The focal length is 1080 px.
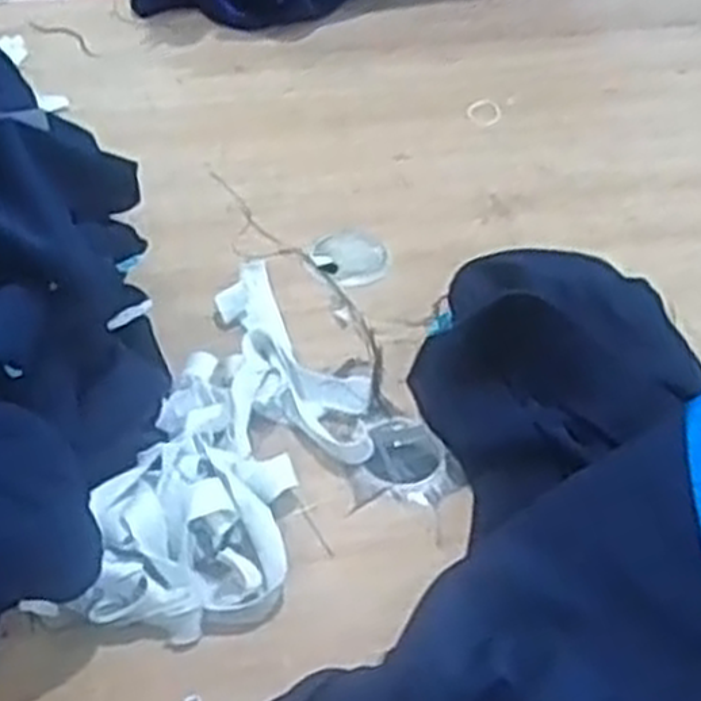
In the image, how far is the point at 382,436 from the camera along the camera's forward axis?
0.701 metres

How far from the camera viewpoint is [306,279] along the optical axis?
808mm

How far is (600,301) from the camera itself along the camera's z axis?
0.700 metres

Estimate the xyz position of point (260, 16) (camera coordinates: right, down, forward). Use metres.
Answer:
(-0.089, -0.330, 1.053)

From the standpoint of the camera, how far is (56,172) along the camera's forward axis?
63.5 centimetres

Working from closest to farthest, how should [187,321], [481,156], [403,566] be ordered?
[403,566]
[187,321]
[481,156]

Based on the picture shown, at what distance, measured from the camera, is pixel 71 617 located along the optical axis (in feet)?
1.969

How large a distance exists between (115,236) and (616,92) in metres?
0.533

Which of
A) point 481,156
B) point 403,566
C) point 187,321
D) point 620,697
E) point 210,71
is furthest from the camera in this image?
point 210,71

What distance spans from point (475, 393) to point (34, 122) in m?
0.317

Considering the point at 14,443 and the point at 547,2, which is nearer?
the point at 14,443

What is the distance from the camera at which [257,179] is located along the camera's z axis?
35.65 inches

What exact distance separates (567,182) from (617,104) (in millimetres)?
136

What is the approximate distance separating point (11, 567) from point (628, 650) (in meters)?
0.304

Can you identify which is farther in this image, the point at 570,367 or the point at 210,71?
the point at 210,71

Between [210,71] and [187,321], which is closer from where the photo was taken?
[187,321]

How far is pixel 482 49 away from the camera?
1.038 meters

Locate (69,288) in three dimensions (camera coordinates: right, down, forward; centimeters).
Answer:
(-16.4, -3.6, 61.8)

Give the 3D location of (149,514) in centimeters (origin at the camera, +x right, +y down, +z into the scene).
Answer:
(-11.2, 9.2, 59.8)

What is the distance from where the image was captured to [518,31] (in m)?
1.062

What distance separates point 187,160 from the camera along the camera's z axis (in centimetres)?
92.3

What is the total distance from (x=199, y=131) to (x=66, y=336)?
0.384 meters

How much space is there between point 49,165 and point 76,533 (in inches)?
8.76
